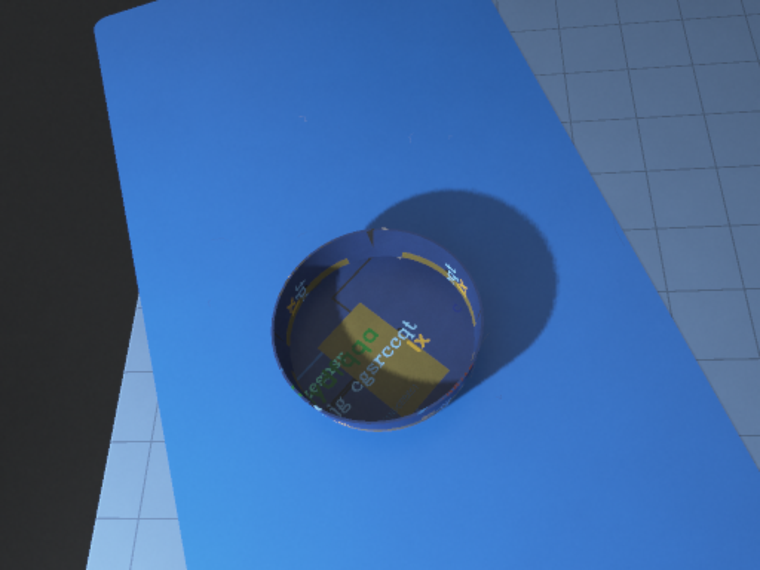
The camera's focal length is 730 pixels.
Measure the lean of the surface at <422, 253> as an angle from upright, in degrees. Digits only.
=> 9
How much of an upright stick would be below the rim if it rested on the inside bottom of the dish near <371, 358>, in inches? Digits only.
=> 1.0
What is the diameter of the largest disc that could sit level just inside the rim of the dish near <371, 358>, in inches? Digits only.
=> 4.5
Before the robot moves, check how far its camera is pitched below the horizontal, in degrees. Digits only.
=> 62
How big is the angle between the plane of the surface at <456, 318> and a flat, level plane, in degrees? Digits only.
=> 0
